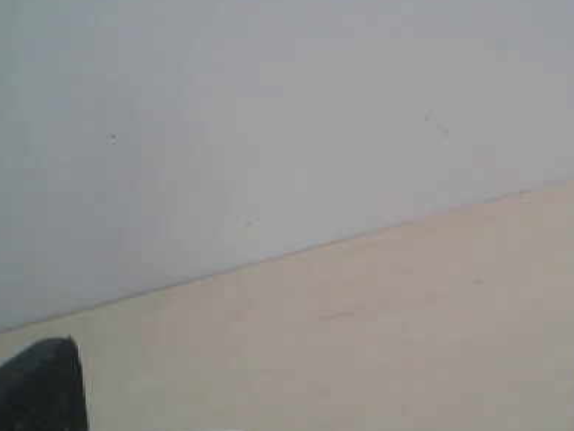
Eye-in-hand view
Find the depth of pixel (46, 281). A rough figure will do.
Approx. 76 centimetres.

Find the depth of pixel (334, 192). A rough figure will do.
Approx. 71 centimetres.

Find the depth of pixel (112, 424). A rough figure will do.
Approx. 56 centimetres.

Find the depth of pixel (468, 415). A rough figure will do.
Approx. 45 centimetres.

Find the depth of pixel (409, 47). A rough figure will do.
Approx. 64 centimetres.

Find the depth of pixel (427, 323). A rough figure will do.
Approx. 55 centimetres.

